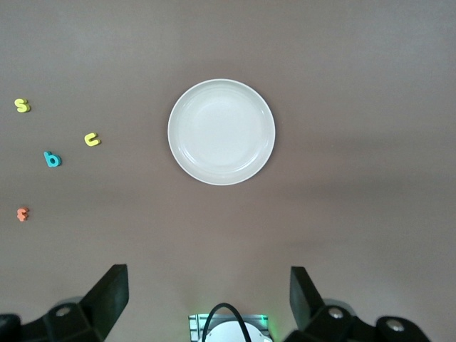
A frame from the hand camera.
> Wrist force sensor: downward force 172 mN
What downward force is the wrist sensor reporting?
172 mN
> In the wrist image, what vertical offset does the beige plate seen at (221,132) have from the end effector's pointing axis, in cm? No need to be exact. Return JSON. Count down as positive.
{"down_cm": -9}
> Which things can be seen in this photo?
A white plate, a few small colourful letter-like pieces and parts of a robot gripper are in view.
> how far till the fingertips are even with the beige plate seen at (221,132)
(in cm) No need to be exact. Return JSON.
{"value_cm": 38}
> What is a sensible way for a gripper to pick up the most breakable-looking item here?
Gently, by its rim
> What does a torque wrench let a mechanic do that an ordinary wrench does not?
It lets them tighten a bolt to a specific, measured torque.
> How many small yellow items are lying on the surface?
Two
